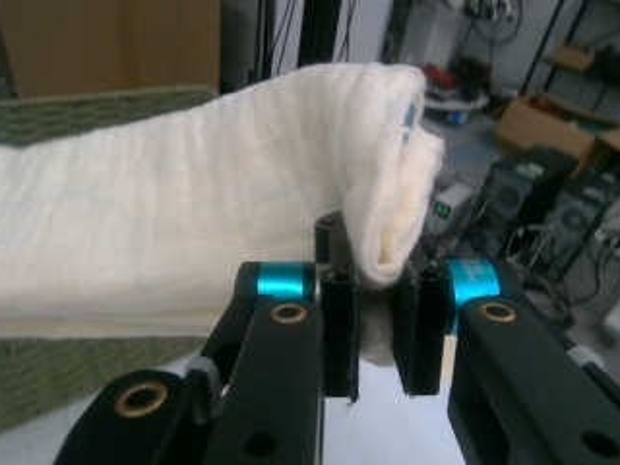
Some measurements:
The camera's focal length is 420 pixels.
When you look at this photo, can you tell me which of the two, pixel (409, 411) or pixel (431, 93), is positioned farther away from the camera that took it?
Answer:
Farther: pixel (431, 93)
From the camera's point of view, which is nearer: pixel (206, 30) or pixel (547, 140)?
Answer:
Pixel (206, 30) is the nearer one.
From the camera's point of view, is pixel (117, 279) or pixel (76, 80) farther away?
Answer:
That's pixel (76, 80).
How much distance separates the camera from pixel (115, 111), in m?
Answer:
Close to 0.45 metres.
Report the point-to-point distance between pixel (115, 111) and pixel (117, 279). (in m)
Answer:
About 0.36 metres, straight-line.
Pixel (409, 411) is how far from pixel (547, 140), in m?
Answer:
Straight line: 2.31 metres.
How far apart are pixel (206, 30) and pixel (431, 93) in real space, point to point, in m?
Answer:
Around 1.49 metres, point to point.
